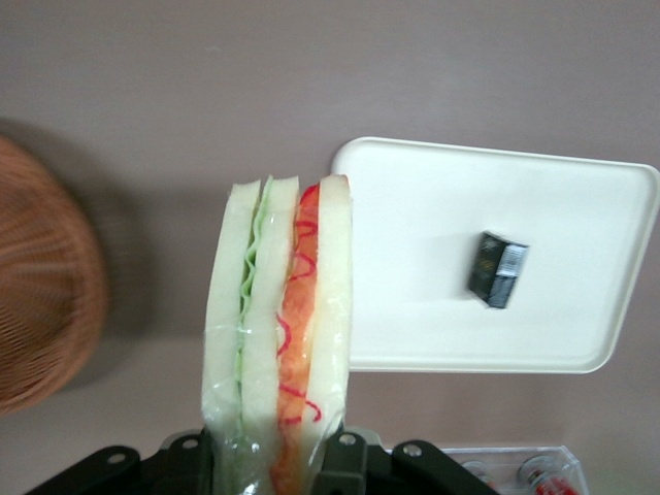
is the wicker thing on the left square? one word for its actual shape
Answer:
Round
Need depth of the point at (606, 227) from the camera.
Answer:
468 mm
Depth check: which is nearer the camera, the cream tray seen at (413, 258) or the wrapped wedge seen at (277, 330)?
Answer:
the wrapped wedge
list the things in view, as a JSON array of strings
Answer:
["wicker basket", "wrapped sandwich", "white tray", "small black box", "clear plastic container with red-and-silver items", "black gripper"]
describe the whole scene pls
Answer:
A black gripper at the bottom edge is at a plastic-wrapped sandwich over a plain greyish surface. Part of a woven basket shows on the left, and a pale rectangular tray with a small dark box on it is on the right. A clear container with some red and silver items is partly visible at the bottom right.
